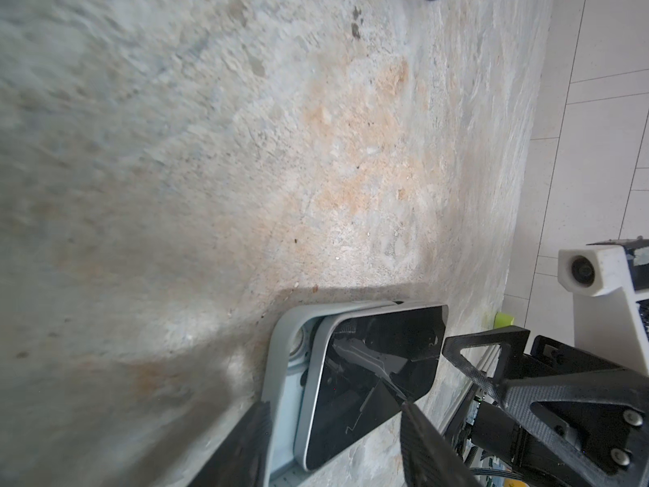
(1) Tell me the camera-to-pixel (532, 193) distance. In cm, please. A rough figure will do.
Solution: 60 centimeters
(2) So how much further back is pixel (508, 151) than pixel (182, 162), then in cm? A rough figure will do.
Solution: 32 centimeters
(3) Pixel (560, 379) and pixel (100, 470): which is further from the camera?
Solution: pixel (560, 379)
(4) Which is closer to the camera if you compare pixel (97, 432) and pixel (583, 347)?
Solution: pixel (97, 432)
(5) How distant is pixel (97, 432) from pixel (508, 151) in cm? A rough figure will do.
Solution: 50 centimeters
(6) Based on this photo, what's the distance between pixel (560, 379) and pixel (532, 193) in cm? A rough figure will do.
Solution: 59 centimeters
